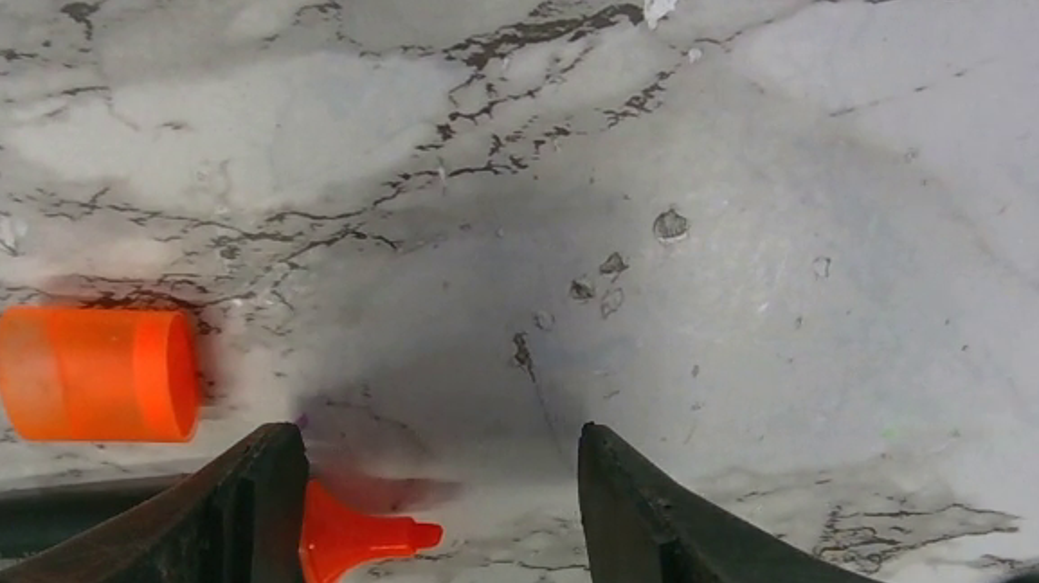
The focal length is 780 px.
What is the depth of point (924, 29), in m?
0.121
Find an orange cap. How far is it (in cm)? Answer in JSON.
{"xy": [92, 364], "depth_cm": 13.6}
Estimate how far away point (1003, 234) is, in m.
0.134
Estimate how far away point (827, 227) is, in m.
0.135
